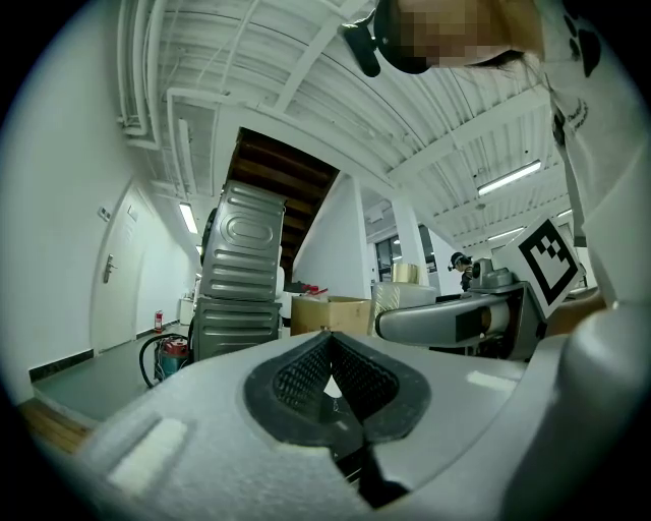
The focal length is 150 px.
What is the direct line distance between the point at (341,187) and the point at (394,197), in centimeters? ~83.2 centimeters.
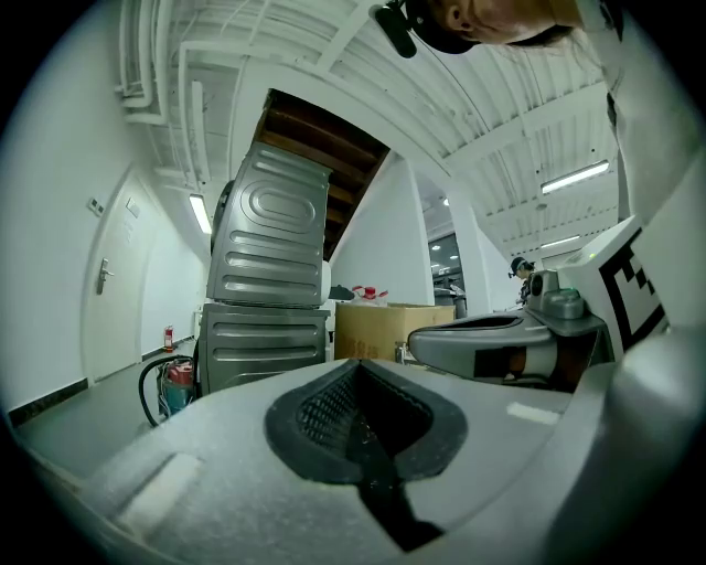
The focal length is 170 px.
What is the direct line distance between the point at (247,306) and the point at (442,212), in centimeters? ~530.5 centimeters.
